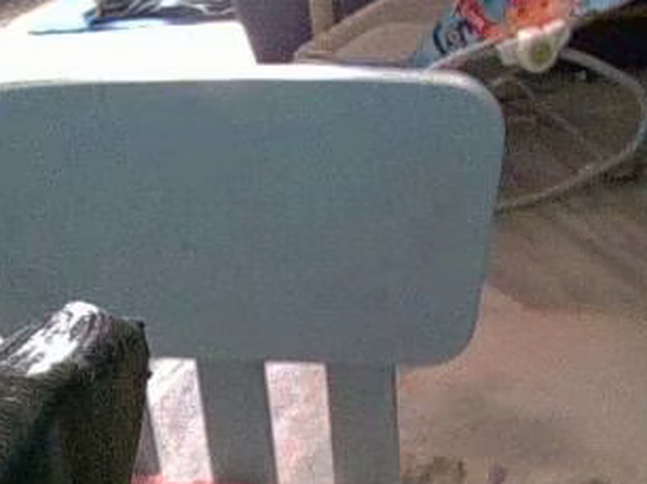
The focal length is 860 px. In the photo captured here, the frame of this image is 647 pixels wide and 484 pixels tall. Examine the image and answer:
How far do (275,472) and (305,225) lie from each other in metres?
0.20

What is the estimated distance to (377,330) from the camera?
1.702 feet

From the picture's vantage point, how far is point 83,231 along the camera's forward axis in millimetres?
539

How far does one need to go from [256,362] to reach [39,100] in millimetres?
205

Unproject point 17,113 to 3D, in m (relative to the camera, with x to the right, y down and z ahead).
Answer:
(-0.180, -0.076, 0.521)

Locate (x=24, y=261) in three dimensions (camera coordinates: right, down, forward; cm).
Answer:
(-19.0, 1.3, 55.7)

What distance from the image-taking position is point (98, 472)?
8.4cm

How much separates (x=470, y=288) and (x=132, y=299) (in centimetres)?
21.4

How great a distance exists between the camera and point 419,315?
0.51 m

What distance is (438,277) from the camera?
0.50 meters

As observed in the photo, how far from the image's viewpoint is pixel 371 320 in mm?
517

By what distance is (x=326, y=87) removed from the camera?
1.565ft

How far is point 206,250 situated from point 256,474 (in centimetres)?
17.3

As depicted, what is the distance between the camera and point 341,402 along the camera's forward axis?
21.59 inches

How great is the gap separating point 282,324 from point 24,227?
0.17 metres

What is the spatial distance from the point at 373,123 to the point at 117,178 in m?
0.16

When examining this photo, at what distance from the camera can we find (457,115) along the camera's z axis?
463 mm

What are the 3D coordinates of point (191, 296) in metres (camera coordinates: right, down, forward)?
(-0.082, 0.035, 0.540)
